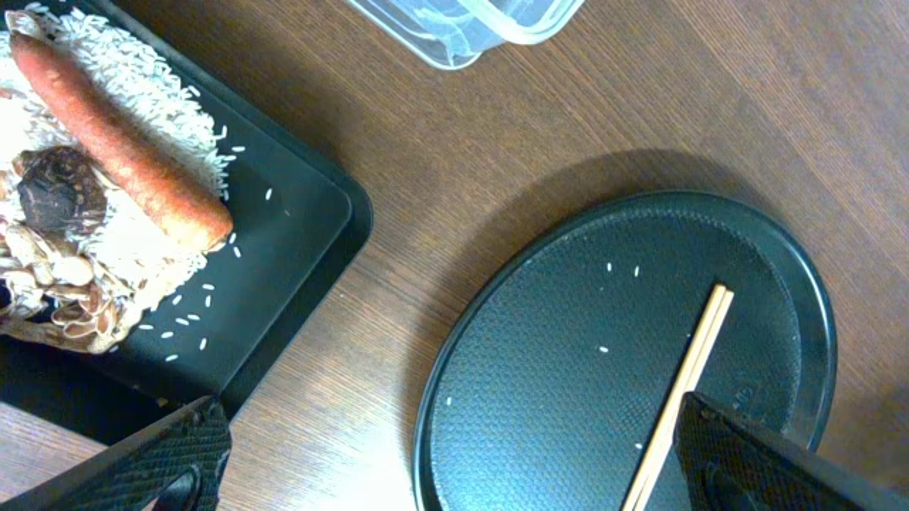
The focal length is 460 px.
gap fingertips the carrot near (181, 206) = 8 in
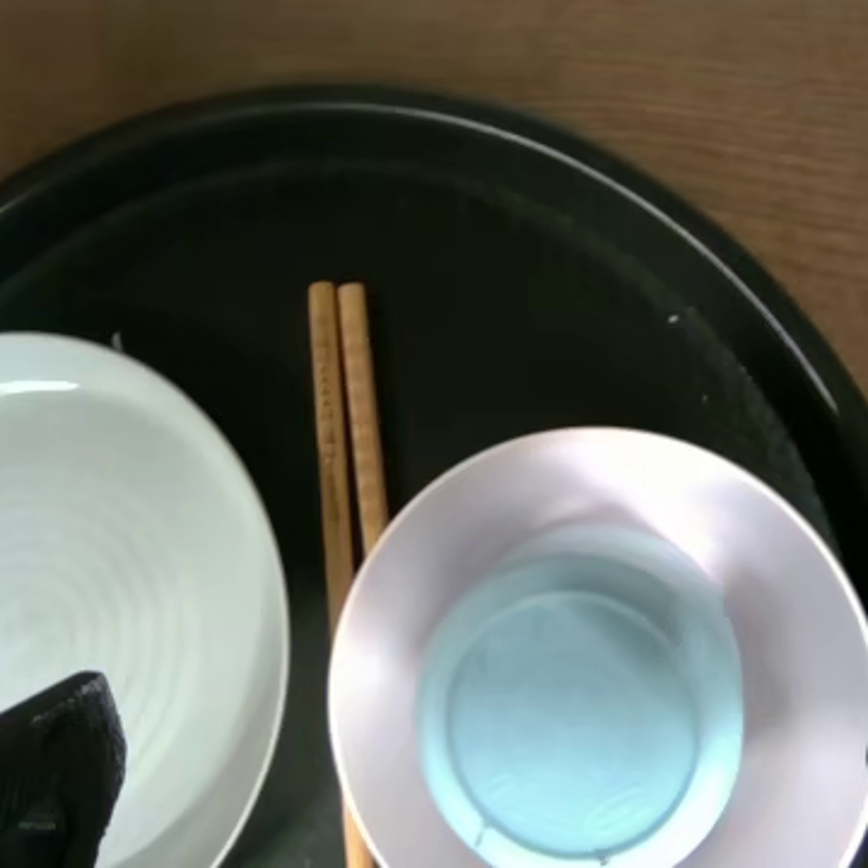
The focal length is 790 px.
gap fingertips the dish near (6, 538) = 9 in
